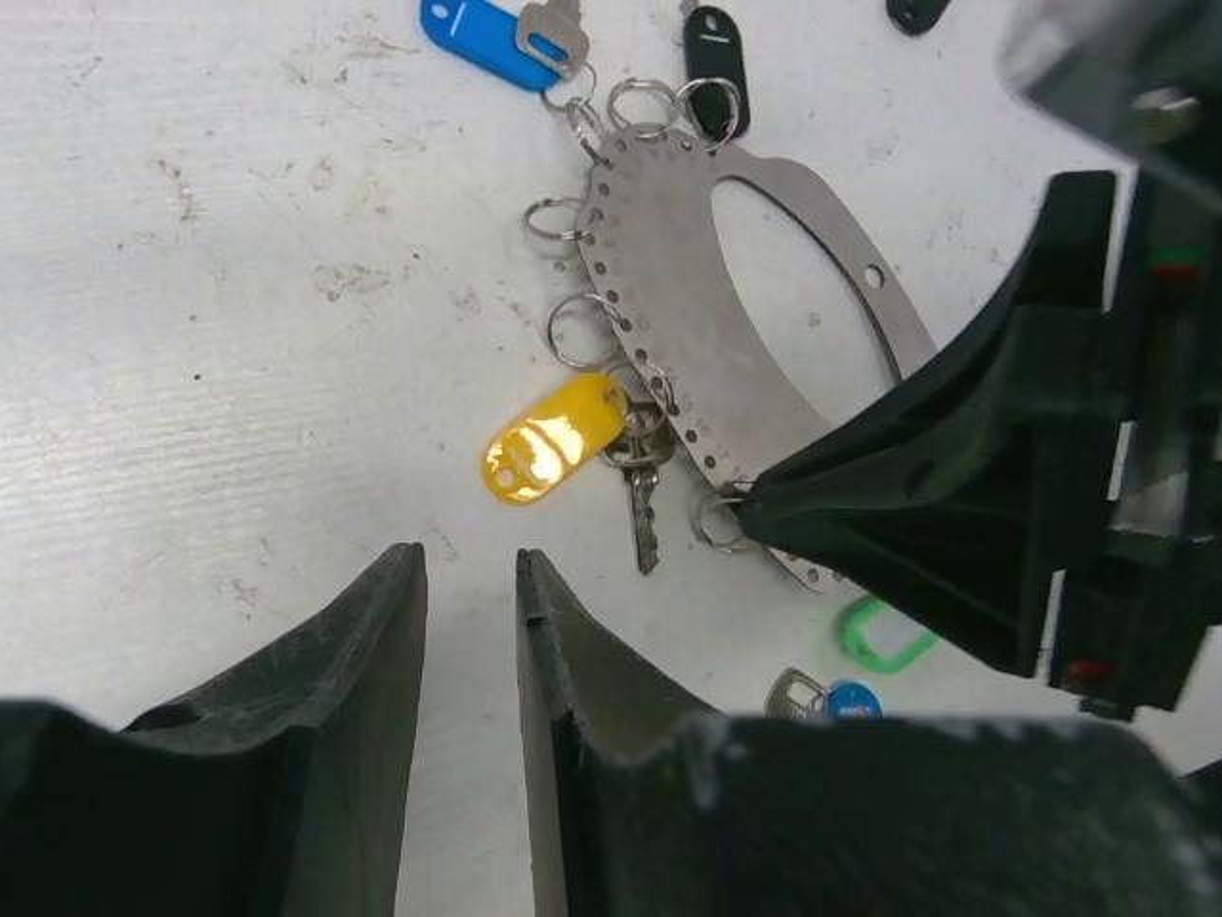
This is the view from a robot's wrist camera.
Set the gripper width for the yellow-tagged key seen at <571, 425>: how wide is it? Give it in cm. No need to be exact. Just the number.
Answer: 2
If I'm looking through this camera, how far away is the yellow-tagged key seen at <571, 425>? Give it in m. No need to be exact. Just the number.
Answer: 0.25
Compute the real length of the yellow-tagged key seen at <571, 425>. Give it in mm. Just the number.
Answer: 51
